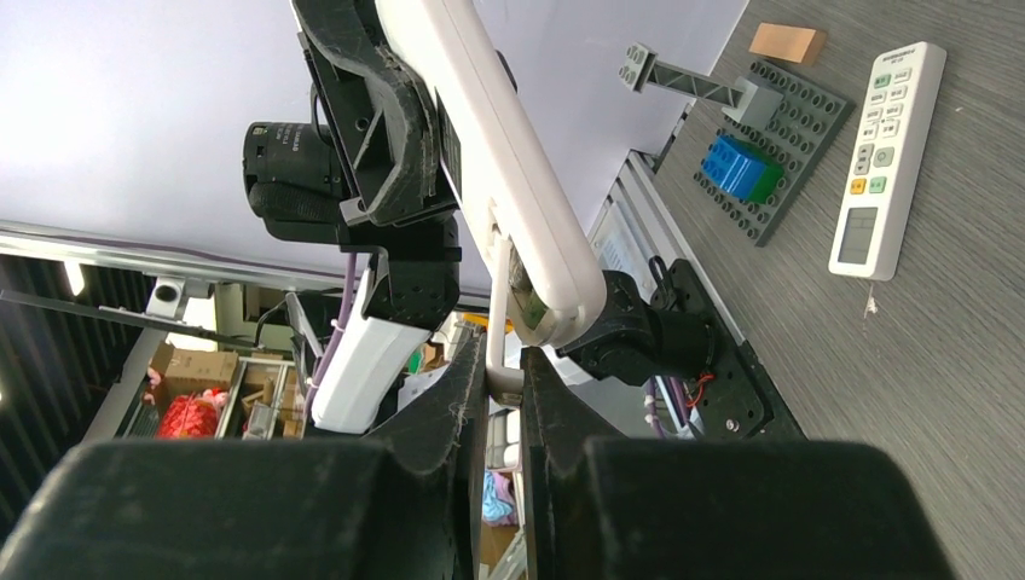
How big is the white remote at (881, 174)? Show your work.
Real span ≈ 14.9 cm
Edge pixels: (858, 276), (913, 44)
Span in the image = sqrt((913 - 858)^2 + (276 - 44)^2) = 238 px
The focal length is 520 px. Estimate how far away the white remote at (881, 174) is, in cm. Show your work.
Depth = focal length * real span / span in the image = 520 * 14.9 / 238 = 32.6 cm
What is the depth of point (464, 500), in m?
0.083
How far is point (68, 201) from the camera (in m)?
0.656
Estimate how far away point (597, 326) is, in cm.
42.8
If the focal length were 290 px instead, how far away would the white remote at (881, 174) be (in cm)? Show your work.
Depth = focal length * real span / span in the image = 290 * 14.9 / 238 = 18.2 cm
